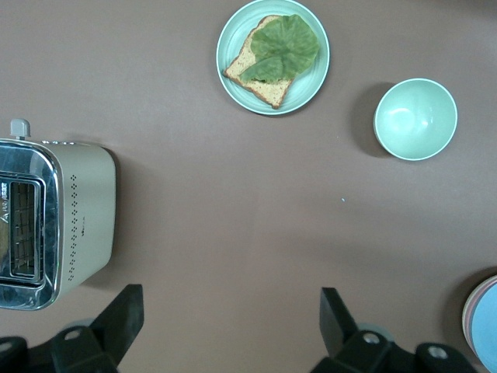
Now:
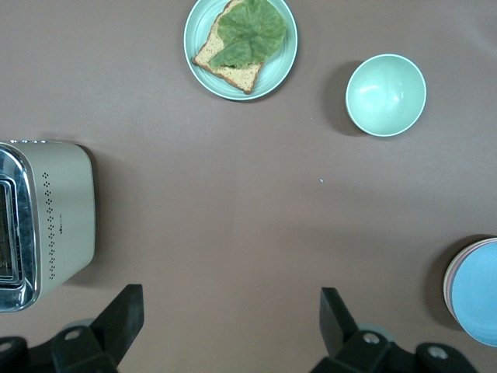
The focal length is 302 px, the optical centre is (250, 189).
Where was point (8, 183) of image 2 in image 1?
[38, 183]
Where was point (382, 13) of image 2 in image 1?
[416, 37]
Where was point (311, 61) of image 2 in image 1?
[341, 80]
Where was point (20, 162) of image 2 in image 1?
[51, 163]
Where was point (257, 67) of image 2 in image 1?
[287, 83]
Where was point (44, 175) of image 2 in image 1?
[72, 177]
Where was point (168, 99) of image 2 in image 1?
[196, 109]
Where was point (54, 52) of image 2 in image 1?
[89, 56]
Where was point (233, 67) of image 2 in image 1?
[263, 81]
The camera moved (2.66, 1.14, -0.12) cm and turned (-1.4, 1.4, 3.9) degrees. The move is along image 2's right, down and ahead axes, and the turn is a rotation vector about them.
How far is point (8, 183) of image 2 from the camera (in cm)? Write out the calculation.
Same point in image 1: (38, 183)
Lens distortion: small
Corrected for the turn = (38, 183) rotated by (1.4, -1.4, -3.9) degrees = (27, 190)
Parallax in x = 27 - 8 = 19 px
Pixels from centre = 27 - 250 = -223 px
Depth = (focal length * move right - pixels from centre * move ahead) / parallax = (302 * 2.66 - (-223) * (-0.12)) / 19 = (803.32 - 26.76) / 19 = 776.56 / 19 = 40.9 cm
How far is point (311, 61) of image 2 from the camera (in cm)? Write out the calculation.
Same point in image 1: (341, 80)
Lens distortion: small
Corrected for the turn = (341, 80) rotated by (1.4, -1.4, -3.9) degrees = (326, 67)
Parallax in x = 326 - 311 = 15 px
Pixels from centre = 326 - 250 = 76 px
Depth = (focal length * move right - pixels from centre * move ahead) / parallax = (302 * 2.66 - 76 * (-0.12)) / 15 = (803.32 - (-9.12)) / 15 = 812.44 / 15 = 54.2 cm
